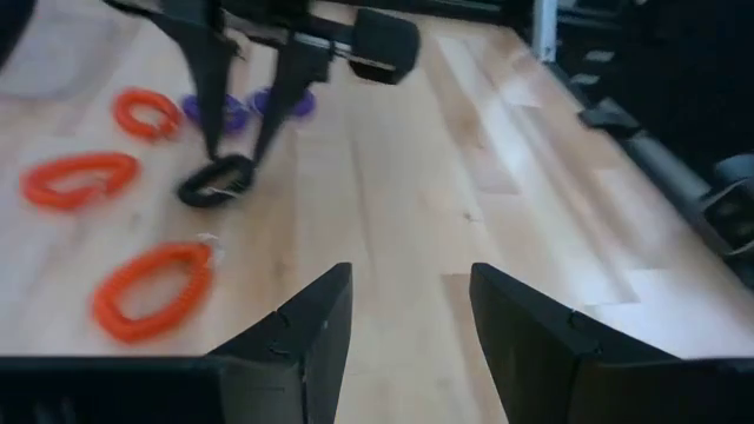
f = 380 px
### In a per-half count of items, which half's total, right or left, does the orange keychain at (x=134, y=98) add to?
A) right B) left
B)

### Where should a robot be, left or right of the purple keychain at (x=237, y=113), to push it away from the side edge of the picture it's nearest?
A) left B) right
A)

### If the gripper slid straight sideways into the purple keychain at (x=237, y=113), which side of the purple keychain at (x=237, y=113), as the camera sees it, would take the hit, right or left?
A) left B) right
B)

